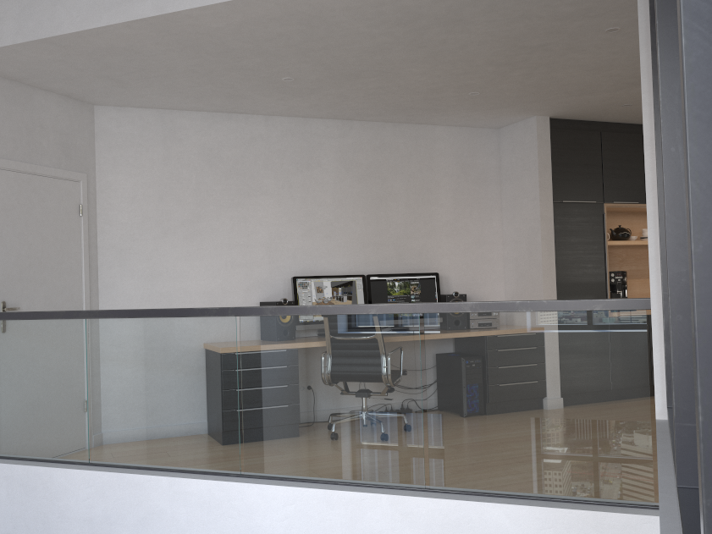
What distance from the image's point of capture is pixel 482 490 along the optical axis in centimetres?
350

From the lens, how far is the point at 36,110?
5381 mm

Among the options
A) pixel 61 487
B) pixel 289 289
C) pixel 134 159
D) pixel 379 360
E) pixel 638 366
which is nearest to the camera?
pixel 638 366

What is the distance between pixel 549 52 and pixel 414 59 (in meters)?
0.90

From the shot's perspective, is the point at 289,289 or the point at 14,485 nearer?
the point at 14,485

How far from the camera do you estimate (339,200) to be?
6.78 metres

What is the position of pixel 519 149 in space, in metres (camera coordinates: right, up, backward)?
(1.56, 1.12, -7.20)

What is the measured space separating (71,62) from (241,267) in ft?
7.34

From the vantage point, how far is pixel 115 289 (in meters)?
5.98

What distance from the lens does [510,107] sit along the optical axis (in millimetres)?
6603

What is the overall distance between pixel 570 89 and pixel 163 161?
132 inches

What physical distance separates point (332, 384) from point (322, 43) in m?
2.17

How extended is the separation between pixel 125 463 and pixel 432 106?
12.6 ft

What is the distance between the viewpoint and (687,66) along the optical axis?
0.79 metres

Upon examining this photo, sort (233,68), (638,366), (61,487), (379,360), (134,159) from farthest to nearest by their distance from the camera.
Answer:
(134,159)
(233,68)
(61,487)
(379,360)
(638,366)

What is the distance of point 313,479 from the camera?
3.81 metres

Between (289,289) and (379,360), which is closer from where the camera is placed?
(379,360)

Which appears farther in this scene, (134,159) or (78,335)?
(134,159)

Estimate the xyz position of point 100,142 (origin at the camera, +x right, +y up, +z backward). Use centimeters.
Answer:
(-205, 100, -597)

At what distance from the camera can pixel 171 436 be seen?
4126 millimetres

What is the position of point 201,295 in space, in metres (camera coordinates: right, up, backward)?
(-1.30, -0.24, -6.25)

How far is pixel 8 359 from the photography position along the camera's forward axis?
456cm

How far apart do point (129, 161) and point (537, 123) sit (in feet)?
12.0
